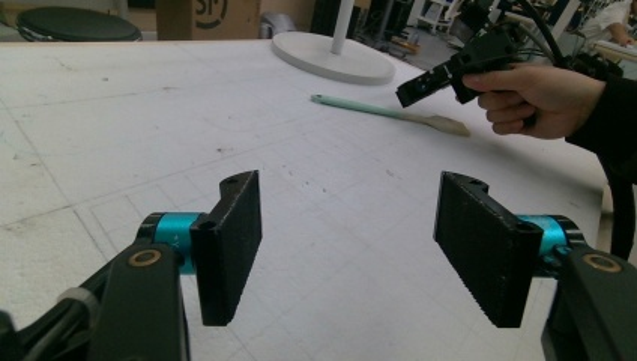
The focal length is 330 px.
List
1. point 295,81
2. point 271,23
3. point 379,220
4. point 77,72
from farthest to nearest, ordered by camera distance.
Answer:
point 271,23 > point 295,81 > point 77,72 > point 379,220

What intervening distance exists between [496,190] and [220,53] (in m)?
0.379

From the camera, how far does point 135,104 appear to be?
28.7 centimetres

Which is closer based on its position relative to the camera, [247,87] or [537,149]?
[247,87]

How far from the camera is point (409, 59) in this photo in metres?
3.246

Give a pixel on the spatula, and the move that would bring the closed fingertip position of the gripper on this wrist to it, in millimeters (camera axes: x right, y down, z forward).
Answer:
[389,113], offset (77, -89, 285)

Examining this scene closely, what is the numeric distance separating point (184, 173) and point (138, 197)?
1.40 inches

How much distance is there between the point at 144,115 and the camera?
0.908 ft

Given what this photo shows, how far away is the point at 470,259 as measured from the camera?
0.286ft

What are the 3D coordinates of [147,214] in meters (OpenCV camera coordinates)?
(-0.101, 0.020, 0.191)

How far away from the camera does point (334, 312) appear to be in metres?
0.168

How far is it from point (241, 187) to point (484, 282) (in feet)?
0.222

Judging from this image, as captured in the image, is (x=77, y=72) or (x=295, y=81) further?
(x=295, y=81)

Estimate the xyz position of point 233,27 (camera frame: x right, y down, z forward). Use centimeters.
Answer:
(-47.3, -84.6, 180.2)

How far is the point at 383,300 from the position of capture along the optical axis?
18.1cm

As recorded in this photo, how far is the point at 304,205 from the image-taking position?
0.756ft

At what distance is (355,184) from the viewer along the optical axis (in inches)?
10.44

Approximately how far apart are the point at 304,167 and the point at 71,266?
16.3 cm
